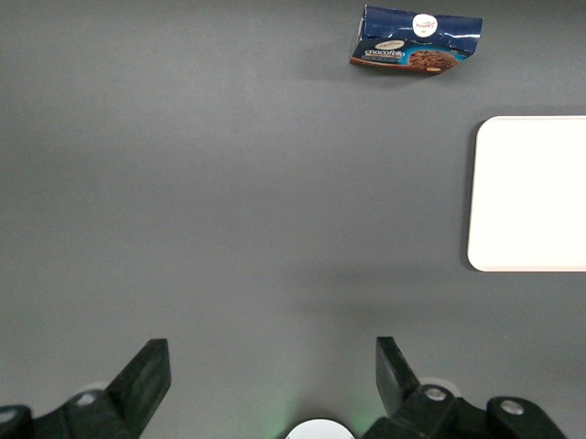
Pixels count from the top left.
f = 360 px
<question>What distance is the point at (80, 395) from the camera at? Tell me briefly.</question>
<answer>106 millimeters from the camera.</answer>
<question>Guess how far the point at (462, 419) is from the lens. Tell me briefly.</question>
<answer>Estimated at 98 millimeters.</answer>
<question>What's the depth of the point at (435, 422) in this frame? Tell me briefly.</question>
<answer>Around 90 millimeters.</answer>
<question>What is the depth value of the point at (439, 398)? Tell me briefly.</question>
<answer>Somewhere near 100 millimeters.</answer>
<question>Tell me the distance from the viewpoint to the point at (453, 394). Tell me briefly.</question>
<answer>104 millimeters from the camera.</answer>
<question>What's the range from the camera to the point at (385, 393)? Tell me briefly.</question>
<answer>131 millimeters from the camera.</answer>
